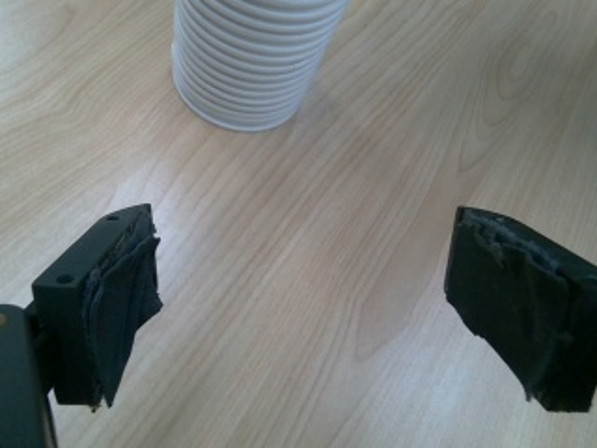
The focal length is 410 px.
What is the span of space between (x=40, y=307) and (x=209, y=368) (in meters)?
0.11

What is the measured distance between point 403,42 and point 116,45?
17.9 centimetres

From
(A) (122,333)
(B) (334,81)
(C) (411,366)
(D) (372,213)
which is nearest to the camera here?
(A) (122,333)

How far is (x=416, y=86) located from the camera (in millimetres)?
258

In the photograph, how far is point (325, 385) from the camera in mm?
170

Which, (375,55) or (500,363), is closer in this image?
(500,363)

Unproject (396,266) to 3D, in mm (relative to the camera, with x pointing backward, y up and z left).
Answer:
(-203, -20, -47)

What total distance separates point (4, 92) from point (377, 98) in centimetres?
19.6

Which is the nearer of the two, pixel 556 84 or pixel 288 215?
pixel 288 215

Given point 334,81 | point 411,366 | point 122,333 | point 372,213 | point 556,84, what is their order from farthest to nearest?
point 556,84, point 334,81, point 372,213, point 411,366, point 122,333

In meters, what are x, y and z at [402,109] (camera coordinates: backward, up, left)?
(-0.246, 0.068, -0.061)

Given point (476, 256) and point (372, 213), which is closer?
point (476, 256)

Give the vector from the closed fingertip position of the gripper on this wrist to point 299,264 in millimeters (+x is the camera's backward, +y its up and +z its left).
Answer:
(-73, -11, -1)

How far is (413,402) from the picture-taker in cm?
17.8

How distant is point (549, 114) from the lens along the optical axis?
28.4cm

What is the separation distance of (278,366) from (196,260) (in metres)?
0.06

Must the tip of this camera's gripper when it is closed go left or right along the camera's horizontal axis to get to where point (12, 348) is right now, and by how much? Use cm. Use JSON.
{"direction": "left", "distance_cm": 4.0}

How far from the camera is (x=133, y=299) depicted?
0.08 metres

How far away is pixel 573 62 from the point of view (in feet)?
1.04

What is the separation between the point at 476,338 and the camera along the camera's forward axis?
20.0 centimetres

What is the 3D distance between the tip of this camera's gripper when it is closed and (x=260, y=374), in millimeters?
74

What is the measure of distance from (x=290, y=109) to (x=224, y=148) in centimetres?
3.9

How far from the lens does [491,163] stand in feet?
0.82

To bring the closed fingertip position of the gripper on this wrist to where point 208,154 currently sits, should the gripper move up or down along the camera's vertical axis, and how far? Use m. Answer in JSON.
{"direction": "up", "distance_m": 0.042}

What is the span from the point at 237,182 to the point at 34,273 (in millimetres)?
95

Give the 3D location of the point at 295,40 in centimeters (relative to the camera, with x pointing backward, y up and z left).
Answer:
(-15.8, 7.2, 0.1)

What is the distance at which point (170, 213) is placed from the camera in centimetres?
17.8
